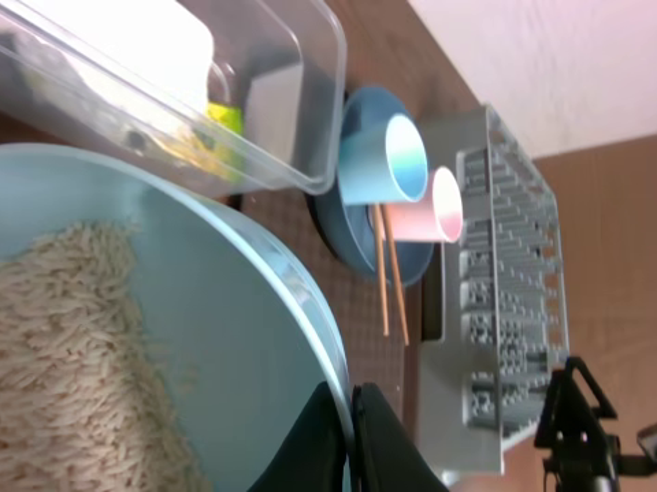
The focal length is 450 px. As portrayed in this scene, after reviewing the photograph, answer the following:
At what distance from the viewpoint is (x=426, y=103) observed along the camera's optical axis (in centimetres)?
66.8

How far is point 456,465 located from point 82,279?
0.502 metres

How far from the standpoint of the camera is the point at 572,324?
987 mm

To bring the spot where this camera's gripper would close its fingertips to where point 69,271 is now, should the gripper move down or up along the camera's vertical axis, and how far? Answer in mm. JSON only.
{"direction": "up", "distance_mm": 26}

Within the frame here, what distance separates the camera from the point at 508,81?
807 millimetres

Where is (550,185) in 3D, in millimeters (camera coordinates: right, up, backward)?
(547, 150, -1072)

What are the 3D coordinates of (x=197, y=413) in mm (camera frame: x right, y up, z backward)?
(-41, -53, -142)

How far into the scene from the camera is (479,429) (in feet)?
1.657

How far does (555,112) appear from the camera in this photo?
895 mm

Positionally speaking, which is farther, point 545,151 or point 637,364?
point 545,151

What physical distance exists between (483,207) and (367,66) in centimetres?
22.6

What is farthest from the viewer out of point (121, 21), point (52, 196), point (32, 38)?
point (121, 21)

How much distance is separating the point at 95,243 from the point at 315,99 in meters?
0.209

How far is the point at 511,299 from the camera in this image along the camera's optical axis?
0.839m

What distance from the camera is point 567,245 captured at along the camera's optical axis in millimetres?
1028

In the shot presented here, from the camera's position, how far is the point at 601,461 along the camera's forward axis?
408 mm

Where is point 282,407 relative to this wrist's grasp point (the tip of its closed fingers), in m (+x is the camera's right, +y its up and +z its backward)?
(-0.015, -0.012, -0.032)

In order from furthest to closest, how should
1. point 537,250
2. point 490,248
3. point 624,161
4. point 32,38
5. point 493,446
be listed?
point 624,161, point 537,250, point 490,248, point 493,446, point 32,38

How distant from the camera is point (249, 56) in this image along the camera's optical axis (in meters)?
0.335

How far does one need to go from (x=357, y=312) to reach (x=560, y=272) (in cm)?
67.2

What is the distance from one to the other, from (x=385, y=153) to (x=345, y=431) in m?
0.312

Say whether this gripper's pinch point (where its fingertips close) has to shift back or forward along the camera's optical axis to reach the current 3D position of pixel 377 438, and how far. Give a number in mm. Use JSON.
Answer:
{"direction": "back", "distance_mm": 27}

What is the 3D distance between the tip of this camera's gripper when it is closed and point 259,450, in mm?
51

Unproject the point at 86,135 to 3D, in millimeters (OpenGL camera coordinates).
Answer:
(-132, 60, -246)

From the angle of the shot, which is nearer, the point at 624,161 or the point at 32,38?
the point at 32,38

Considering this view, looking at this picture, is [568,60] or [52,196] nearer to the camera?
[52,196]

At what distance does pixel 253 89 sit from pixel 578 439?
429mm
